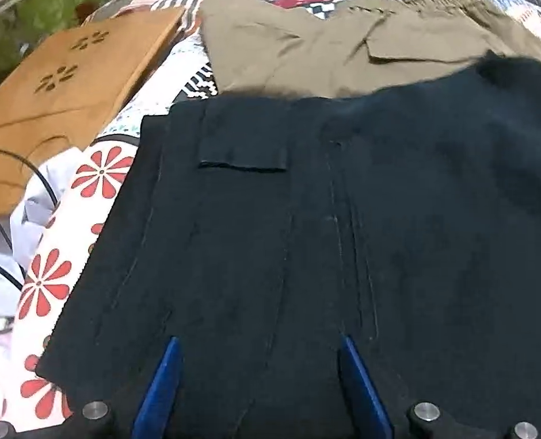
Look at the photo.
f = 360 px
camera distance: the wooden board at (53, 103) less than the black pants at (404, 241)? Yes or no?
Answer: no
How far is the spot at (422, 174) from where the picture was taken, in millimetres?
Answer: around 154mm
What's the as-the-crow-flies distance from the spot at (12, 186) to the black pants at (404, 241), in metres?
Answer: around 0.381m
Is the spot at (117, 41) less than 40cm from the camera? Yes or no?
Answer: no
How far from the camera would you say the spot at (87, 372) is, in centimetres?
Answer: around 10.6cm
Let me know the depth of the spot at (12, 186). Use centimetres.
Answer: around 31.1cm
